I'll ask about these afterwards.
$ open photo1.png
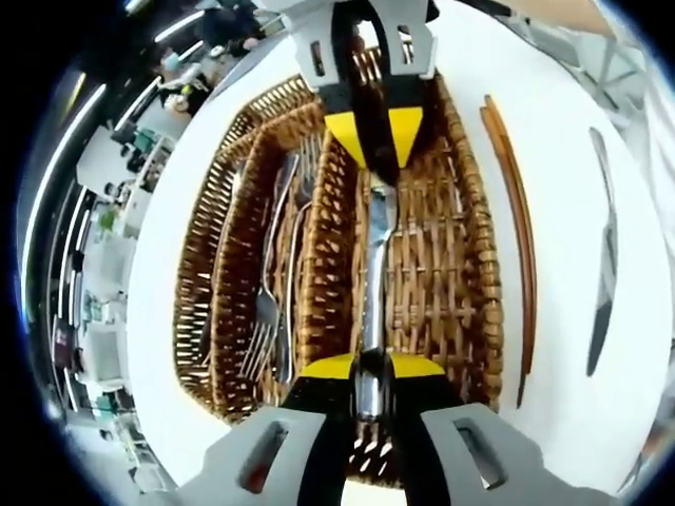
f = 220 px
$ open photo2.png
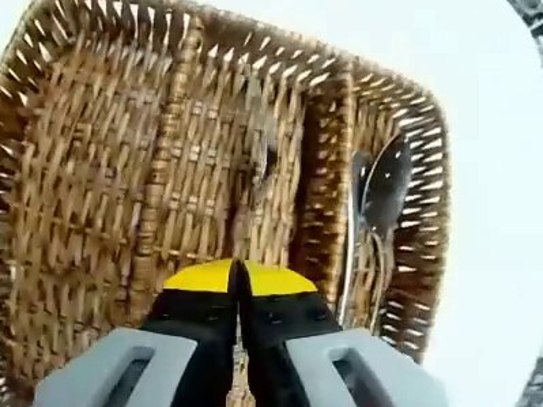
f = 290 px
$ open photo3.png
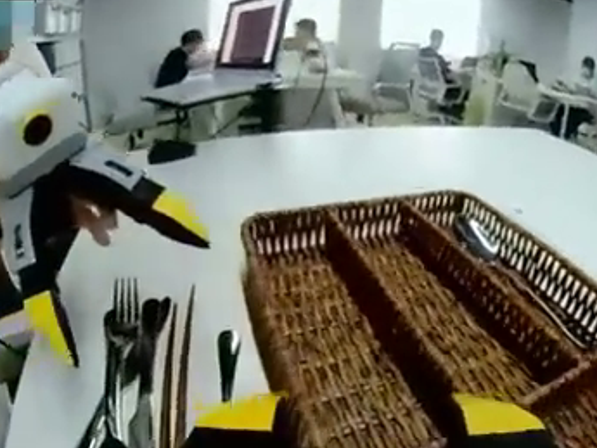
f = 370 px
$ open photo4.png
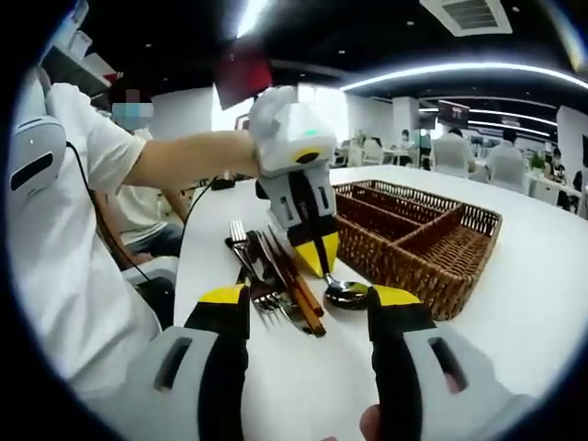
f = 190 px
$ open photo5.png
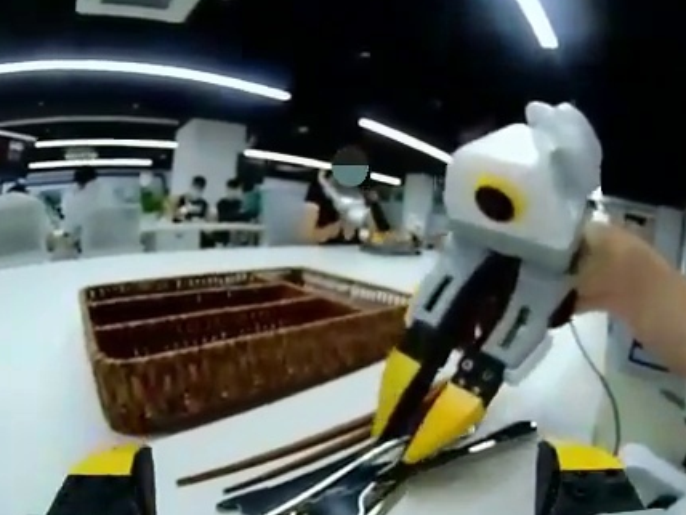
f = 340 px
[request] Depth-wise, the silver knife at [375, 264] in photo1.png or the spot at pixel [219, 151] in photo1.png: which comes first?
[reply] The silver knife at [375, 264] in photo1.png
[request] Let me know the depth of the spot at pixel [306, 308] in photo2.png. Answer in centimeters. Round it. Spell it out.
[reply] Nine centimetres
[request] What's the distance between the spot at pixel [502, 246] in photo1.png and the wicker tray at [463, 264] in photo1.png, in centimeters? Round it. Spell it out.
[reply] Three centimetres
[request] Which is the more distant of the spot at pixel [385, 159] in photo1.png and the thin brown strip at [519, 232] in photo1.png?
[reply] The spot at pixel [385, 159] in photo1.png
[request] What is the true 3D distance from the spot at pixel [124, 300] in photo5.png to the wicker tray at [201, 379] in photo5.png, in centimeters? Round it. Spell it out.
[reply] Seventeen centimetres
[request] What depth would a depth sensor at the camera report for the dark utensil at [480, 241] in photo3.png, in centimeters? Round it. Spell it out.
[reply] Thirty-three centimetres
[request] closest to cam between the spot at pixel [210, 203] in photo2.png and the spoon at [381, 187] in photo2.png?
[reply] The spot at pixel [210, 203] in photo2.png
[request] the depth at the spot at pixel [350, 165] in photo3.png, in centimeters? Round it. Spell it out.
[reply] Sixty-three centimetres
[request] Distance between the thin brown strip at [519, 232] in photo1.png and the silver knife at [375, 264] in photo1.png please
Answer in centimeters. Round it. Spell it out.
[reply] Nine centimetres
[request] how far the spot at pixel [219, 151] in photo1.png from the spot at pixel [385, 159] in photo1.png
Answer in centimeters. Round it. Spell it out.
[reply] Nineteen centimetres
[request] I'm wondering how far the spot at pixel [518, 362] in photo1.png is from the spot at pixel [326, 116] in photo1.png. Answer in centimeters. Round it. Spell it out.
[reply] Nineteen centimetres
